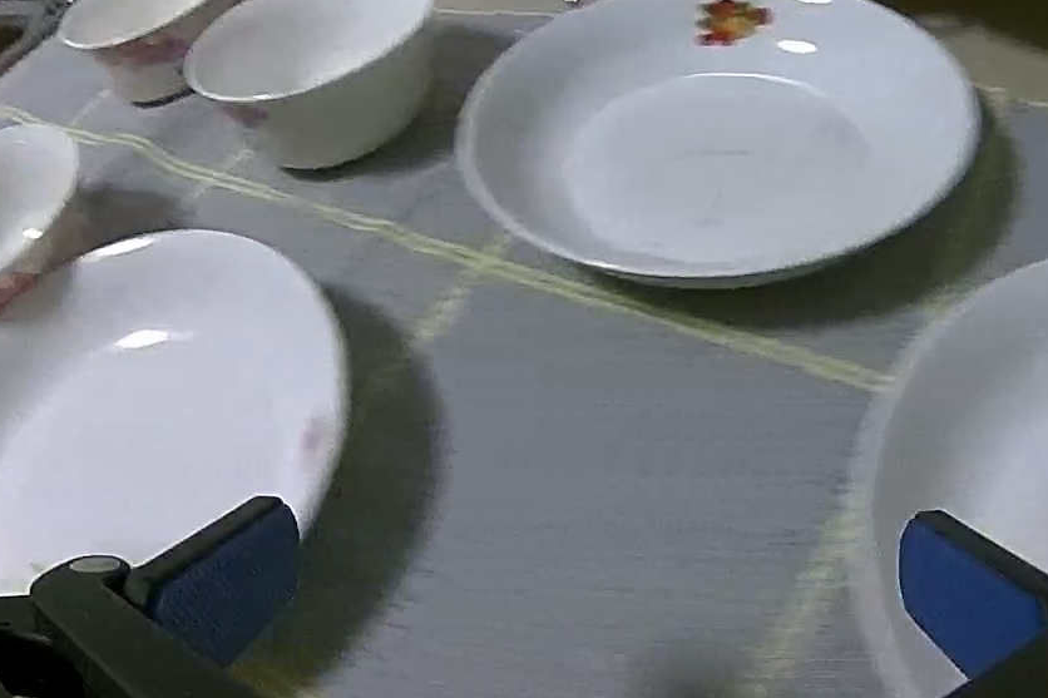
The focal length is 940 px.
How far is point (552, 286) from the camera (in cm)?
31.0
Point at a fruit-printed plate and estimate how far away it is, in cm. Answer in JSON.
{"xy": [693, 128], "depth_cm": 35.2}
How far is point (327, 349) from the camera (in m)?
0.260
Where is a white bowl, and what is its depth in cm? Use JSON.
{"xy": [331, 33], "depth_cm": 40.2}
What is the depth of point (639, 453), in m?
0.259
